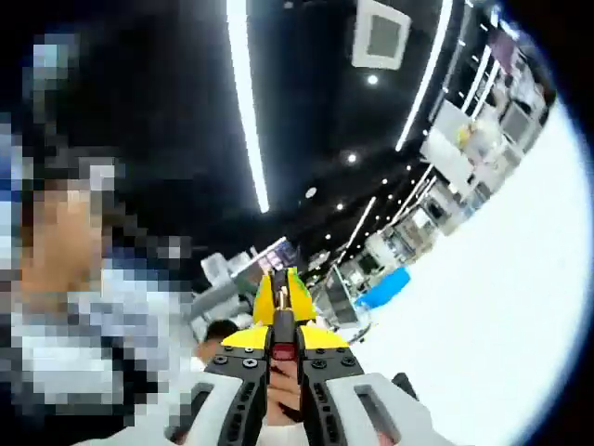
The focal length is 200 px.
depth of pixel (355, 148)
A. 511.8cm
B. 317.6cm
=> B. 317.6cm
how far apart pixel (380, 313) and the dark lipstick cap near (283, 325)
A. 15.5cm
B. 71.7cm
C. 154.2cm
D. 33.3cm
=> B. 71.7cm
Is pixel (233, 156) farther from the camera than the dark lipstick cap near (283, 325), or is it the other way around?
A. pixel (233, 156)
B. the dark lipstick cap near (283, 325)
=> A. pixel (233, 156)
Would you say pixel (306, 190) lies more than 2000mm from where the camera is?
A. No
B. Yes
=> B. Yes
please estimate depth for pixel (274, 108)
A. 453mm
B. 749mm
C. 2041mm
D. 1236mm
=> C. 2041mm
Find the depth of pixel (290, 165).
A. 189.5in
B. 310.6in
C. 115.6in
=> C. 115.6in
